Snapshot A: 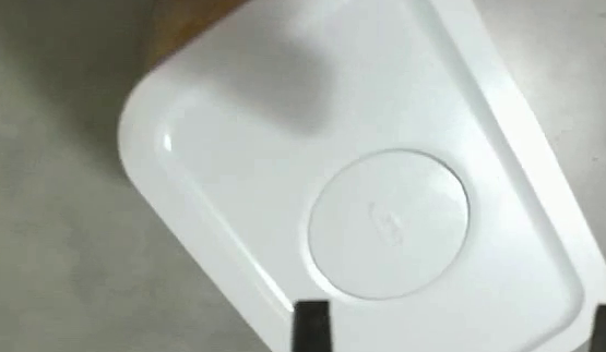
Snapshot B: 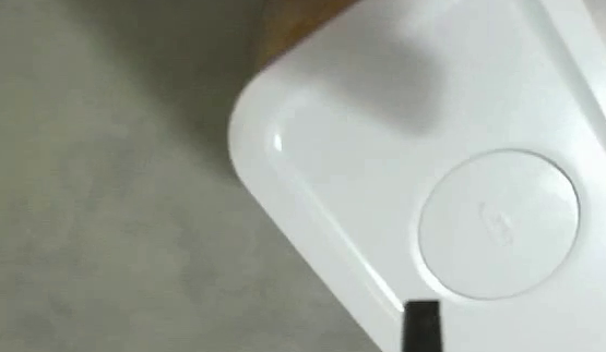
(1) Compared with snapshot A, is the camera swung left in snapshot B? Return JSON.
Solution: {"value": "yes"}
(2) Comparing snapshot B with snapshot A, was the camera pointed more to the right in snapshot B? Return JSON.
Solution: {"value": "no"}
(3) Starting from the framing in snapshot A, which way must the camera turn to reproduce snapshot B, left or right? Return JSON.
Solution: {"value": "left"}
